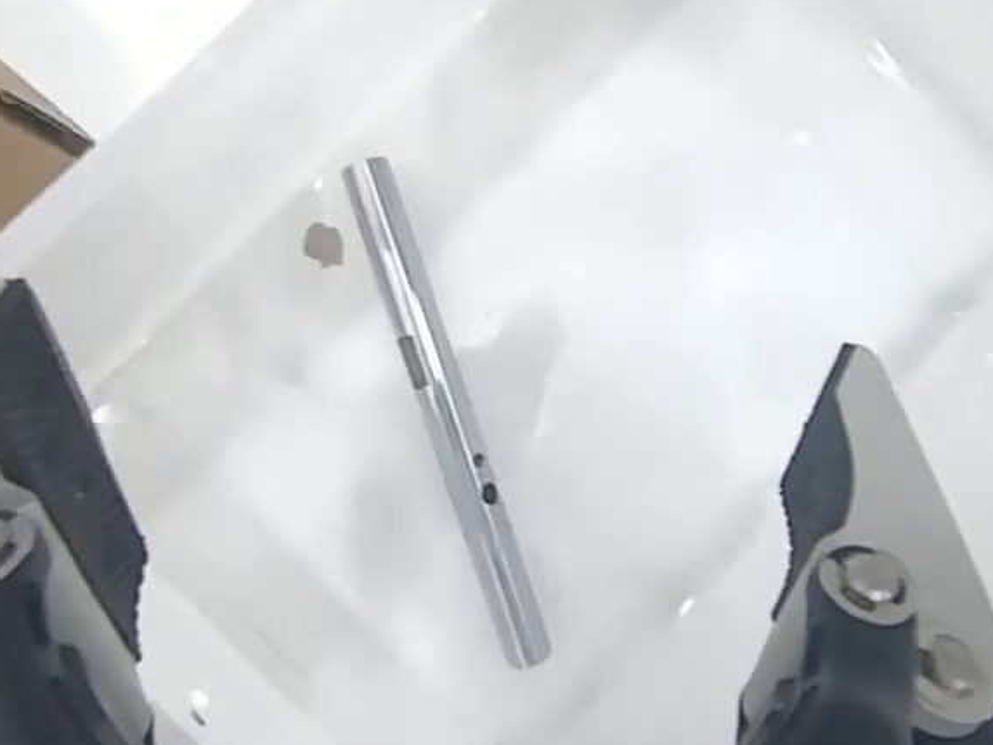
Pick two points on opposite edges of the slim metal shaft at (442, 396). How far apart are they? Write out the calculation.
True size: about 15.6 cm
Endpoints: (362, 161), (534, 667)
Size in the image = sqrt((534 - 362)^2 + (667 - 161)^2) = 534 px
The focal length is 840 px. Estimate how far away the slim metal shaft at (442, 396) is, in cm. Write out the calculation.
Depth = focal length * true size / size in the image = 840 * 15.6 / 534 = 24.5 cm
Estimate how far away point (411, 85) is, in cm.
24.9
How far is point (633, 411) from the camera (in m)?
0.249
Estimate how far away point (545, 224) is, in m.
0.249
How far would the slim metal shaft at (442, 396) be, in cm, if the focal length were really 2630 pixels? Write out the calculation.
Depth = focal length * true size / size in the image = 2630 * 15.6 / 534 = 76.8 cm
